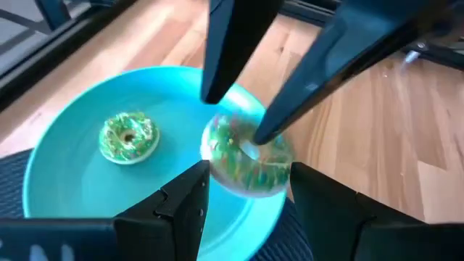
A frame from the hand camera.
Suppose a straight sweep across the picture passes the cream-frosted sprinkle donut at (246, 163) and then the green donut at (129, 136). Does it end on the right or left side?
left
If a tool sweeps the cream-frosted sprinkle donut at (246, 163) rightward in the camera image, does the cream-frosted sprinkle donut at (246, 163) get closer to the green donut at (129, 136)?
no
